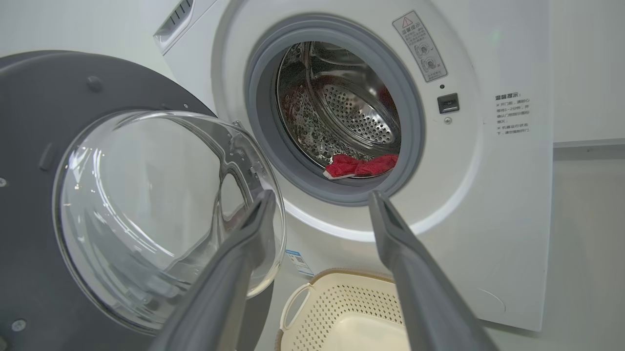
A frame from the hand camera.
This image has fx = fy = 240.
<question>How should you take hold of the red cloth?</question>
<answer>Pinch a loose fold of it and pull it out slowly so it doesn't snag.</answer>
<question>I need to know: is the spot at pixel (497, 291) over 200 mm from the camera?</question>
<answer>Yes</answer>
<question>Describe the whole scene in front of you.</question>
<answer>A white front-loading washing machine stands with its round door swung open, and a red piece of fabric lies at the drum's opening. A cream plastic basket with small holes sits below it. My two grey gripper fingers reach into view from the bottom of the picture.</answer>
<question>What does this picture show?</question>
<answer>It shows a gripper in front of an open front-loading washing machine with a red cloth inside and a cream basket nearby.</answer>
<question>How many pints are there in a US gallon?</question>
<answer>Eight pints</answer>
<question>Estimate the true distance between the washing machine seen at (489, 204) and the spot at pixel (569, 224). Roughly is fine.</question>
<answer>466 mm</answer>
